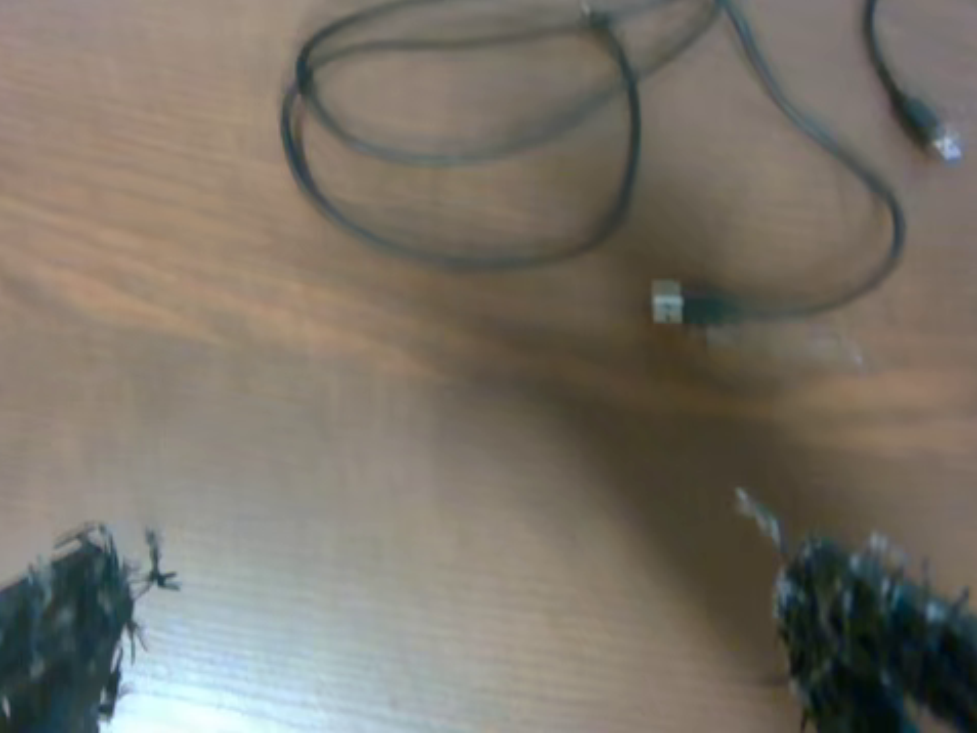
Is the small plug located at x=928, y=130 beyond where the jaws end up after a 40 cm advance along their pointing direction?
No
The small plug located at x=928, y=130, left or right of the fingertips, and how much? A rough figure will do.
Relative to the jaws, the side-to-side position of the small plug located at x=928, y=130 is 25 cm to the right.
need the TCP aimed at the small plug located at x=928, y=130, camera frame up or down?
For the jaws to point directly at the small plug located at x=928, y=130, the camera frame direction is up.
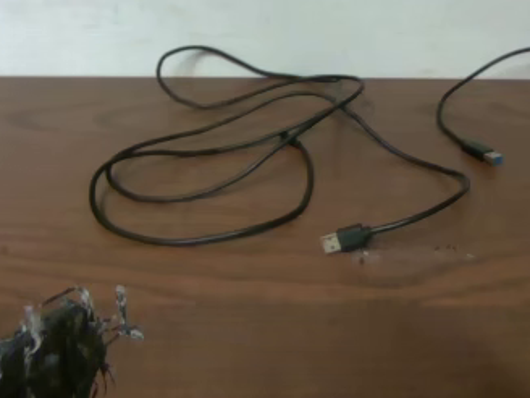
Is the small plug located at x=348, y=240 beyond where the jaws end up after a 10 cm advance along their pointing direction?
Yes
